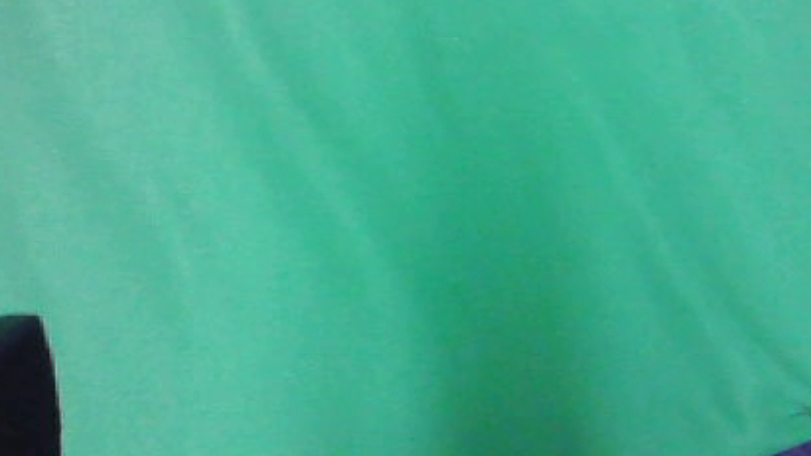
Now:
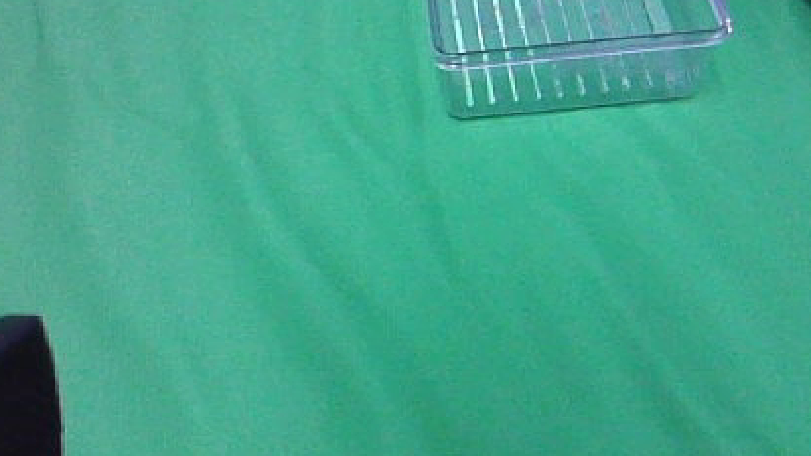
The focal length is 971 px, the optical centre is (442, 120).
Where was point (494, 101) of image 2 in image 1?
out of view
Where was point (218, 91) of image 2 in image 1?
out of view
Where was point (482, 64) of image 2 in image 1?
out of view
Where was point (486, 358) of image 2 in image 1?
[479, 218]
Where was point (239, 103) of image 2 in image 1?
out of view
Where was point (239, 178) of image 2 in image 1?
out of view
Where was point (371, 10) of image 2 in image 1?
out of view
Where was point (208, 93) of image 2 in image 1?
out of view
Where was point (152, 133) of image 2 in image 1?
out of view
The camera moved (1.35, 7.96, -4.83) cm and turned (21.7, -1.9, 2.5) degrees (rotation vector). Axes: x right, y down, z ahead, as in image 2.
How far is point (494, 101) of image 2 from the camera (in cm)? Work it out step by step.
Same point in image 1: out of view, so can't triangulate
Depth by eye: about 44.9 cm
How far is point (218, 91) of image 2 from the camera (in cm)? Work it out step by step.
Same point in image 1: out of view, so can't triangulate
Depth by eye: about 47.6 cm
